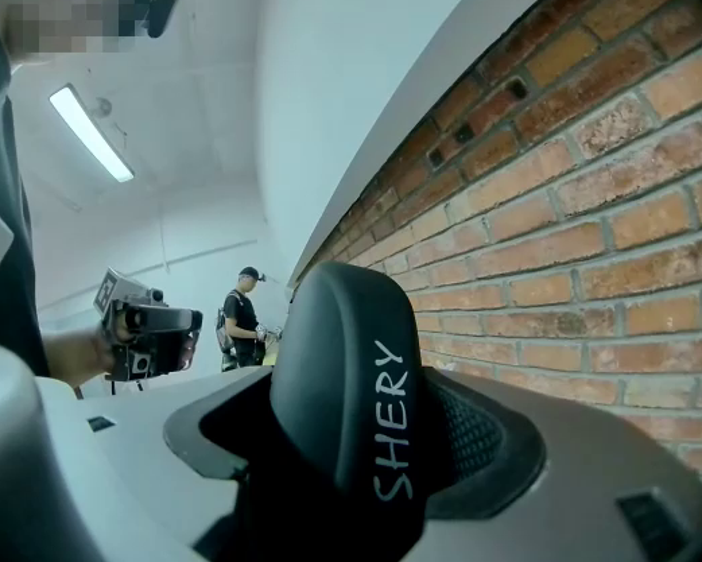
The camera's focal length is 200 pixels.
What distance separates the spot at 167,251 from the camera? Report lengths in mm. 2040 mm
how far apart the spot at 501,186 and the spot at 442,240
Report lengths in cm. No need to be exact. 17 cm
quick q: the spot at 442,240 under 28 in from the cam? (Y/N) Y
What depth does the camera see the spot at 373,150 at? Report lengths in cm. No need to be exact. 37 cm
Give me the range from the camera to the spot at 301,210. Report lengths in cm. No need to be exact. 86 cm
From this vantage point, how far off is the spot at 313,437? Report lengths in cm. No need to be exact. 7 cm
